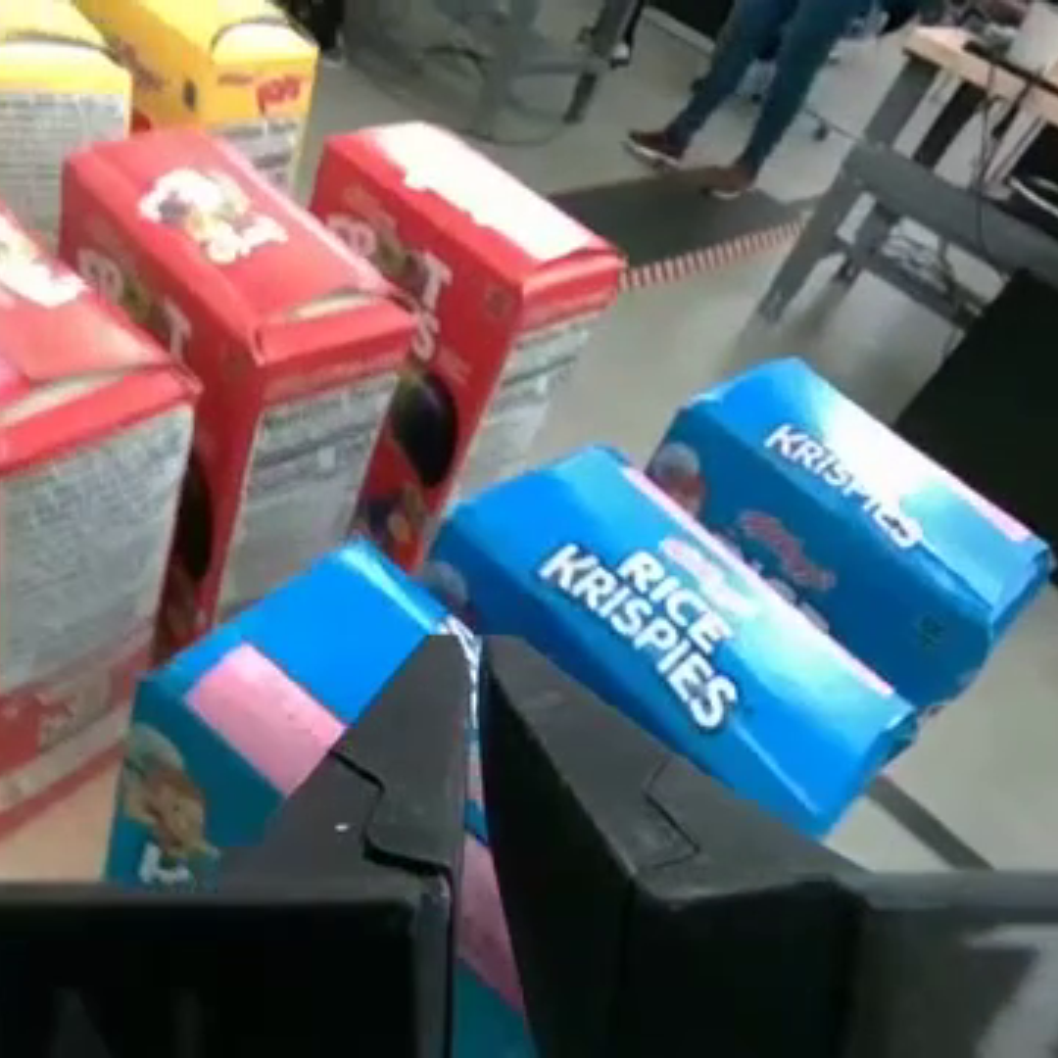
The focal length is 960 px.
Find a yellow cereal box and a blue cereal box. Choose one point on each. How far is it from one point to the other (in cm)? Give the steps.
Yellow cereal box: pixel (218, 57), depth ~ 26.0 cm
Blue cereal box: pixel (912, 568), depth ~ 17.7 cm
Difference in the image plane ~ 19.8 cm
Depth difference = 26.0 - 17.7 = 8.3 cm
Straight-line distance = sqrt(difference in the image plane**2 + depth difference**2) = sqrt(19.8**2 + 8.3**2) = 21.5 cm
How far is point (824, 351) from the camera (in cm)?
274.1
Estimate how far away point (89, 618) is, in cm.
17.8
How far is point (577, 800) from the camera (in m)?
0.069
